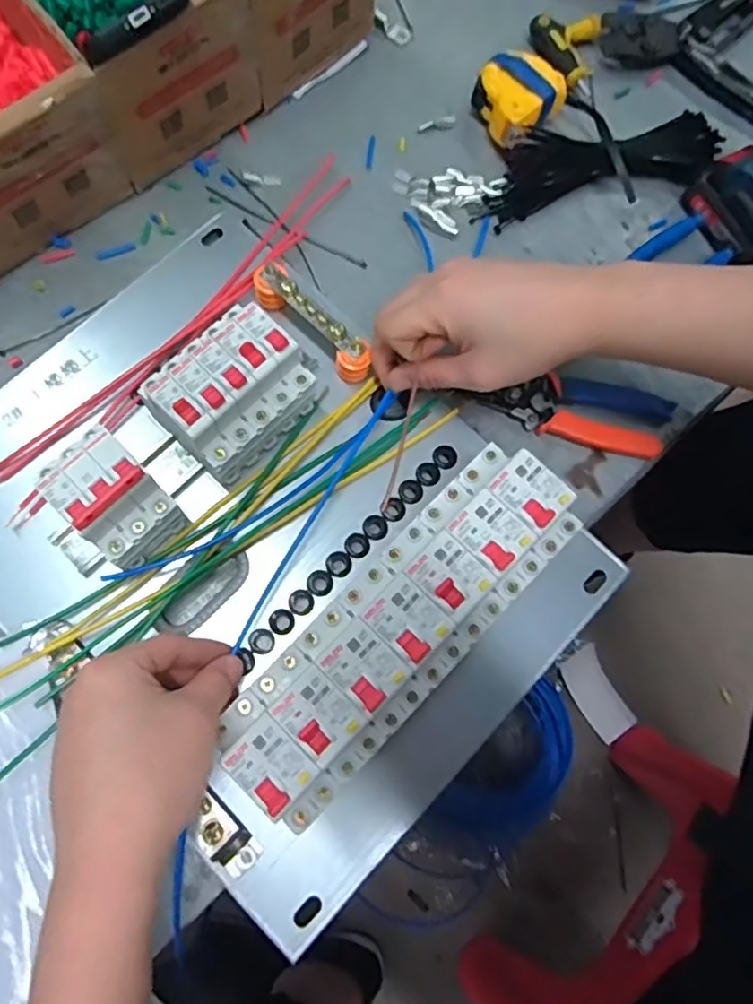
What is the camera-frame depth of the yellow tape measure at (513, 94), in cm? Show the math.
Edge pixels: (481, 123), (559, 71)
True size parallel to the image plane ~ 7.7 cm
Apparent size = sqrt((559 - 481)**2 + (123 - 71)**2) = 94 px
Focal length ~ 640 px
Distance = focal length * true size / apparent size = 640 * 7.7 / 94 = 52.4 cm
